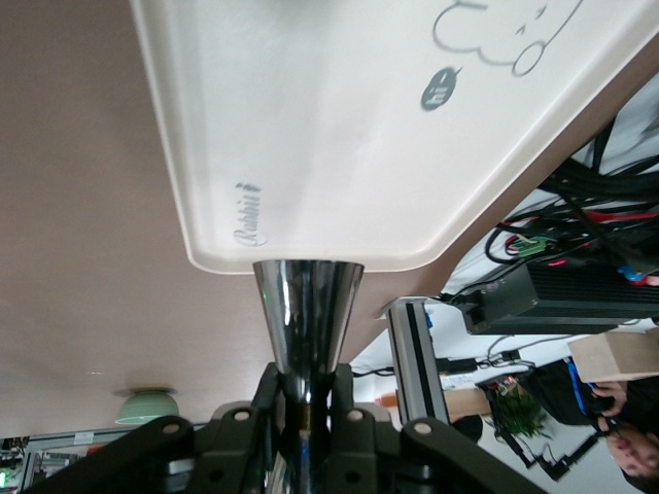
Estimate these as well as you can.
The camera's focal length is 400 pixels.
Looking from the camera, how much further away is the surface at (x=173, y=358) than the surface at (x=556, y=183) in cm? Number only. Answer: 35.7
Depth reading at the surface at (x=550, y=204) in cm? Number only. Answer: 32.7
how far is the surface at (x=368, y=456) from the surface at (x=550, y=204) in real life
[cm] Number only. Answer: 30.3
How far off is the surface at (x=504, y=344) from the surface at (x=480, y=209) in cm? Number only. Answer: 64.8
